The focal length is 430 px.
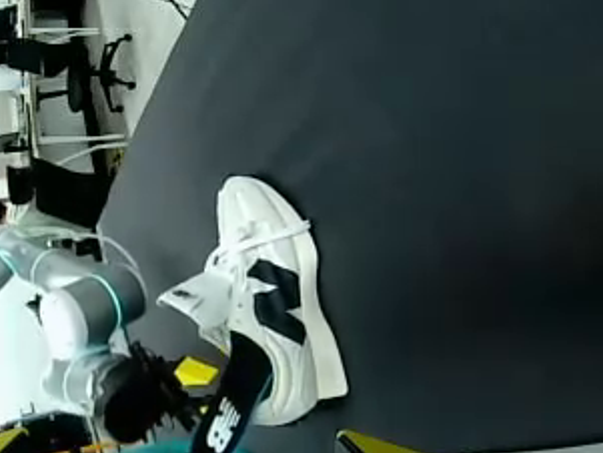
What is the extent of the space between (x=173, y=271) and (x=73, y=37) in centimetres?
433.0

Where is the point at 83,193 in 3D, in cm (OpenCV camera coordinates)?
(-130.7, -22.8, 232.4)

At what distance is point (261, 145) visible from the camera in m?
0.525

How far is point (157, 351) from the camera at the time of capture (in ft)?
3.036

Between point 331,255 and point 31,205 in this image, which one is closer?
point 331,255

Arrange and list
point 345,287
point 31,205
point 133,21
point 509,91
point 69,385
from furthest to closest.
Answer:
point 133,21 > point 31,205 > point 69,385 > point 345,287 > point 509,91

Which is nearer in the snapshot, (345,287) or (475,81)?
(475,81)

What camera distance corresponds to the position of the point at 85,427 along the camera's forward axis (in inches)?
93.70

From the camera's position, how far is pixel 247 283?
0.435m

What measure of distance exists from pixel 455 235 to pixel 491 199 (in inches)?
1.78

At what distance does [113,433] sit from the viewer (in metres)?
0.406

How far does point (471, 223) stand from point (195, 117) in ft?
1.576

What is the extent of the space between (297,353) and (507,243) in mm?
234

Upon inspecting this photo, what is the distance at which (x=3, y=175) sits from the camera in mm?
3112

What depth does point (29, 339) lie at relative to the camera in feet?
8.885

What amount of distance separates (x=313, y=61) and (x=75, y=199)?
7.409 ft

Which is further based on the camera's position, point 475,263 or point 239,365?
point 239,365

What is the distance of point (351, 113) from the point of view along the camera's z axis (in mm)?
407

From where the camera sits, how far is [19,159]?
124.48 inches

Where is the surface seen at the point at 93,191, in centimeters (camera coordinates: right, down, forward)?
(-127.9, -24.4, 240.5)

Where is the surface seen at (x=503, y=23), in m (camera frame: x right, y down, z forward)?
(0.164, -0.154, 0.270)

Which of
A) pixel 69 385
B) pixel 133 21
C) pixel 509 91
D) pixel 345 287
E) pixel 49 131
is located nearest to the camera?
pixel 509 91

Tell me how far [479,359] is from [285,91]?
34.5 centimetres
